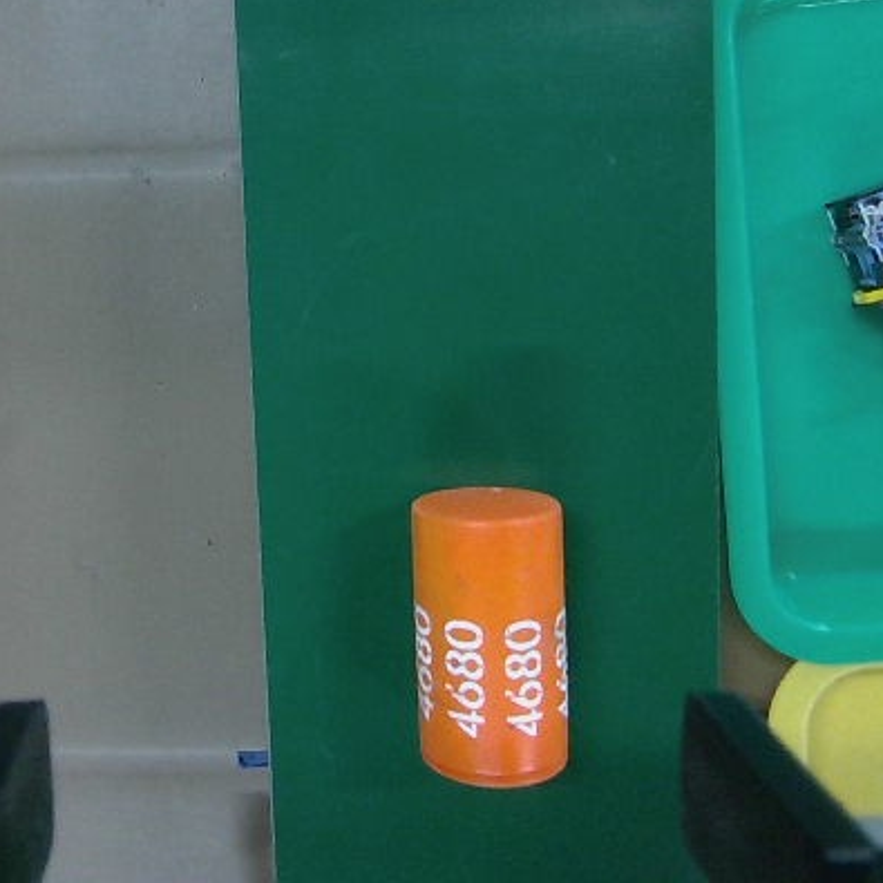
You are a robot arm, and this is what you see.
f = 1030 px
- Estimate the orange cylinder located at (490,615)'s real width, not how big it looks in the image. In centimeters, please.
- Somewhere near 4.6 centimeters.
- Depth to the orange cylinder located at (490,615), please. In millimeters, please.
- Estimated at 307 millimeters.
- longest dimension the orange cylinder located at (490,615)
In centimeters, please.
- I'd guess 8.9 centimeters.
